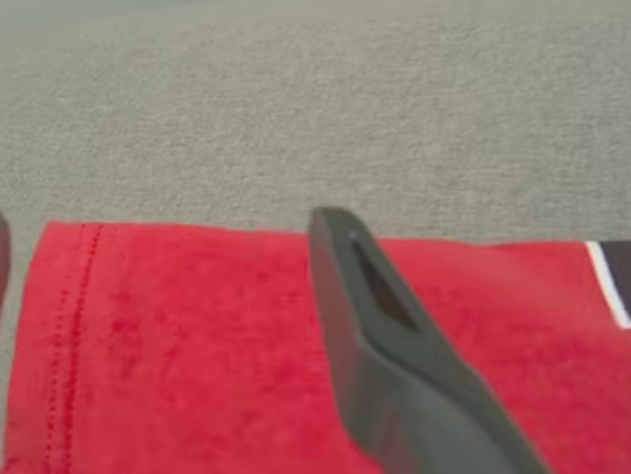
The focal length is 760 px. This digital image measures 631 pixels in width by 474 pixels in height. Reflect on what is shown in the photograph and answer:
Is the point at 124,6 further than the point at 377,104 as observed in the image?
Yes

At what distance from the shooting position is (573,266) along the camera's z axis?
203 millimetres

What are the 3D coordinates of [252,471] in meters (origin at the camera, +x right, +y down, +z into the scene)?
(-0.015, 0.053, 0.178)

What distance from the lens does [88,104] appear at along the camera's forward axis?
0.377m

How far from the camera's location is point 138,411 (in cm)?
18.6

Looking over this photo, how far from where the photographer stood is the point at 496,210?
0.268 meters

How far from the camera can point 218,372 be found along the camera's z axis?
189 mm

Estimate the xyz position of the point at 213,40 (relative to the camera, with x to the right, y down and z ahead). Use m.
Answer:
(-0.053, -0.106, 0.406)

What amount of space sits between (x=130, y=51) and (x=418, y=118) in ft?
0.615

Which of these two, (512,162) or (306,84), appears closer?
(512,162)

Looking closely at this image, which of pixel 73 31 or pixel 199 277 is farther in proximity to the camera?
pixel 73 31

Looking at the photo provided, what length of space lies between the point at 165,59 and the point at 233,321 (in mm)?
246

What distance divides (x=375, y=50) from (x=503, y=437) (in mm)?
298

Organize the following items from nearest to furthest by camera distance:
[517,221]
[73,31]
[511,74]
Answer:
[517,221]
[511,74]
[73,31]

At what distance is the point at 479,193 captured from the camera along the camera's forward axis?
0.274 meters

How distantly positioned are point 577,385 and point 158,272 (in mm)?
98

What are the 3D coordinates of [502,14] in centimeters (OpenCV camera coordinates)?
(8.2, -10.0, 36.3)

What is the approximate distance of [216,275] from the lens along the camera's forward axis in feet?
0.650

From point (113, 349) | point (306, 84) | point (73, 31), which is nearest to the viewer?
point (113, 349)

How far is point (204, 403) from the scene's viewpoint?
187mm

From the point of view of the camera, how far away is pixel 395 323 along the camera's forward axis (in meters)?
0.092

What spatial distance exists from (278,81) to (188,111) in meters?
0.044

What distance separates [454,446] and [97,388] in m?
0.129
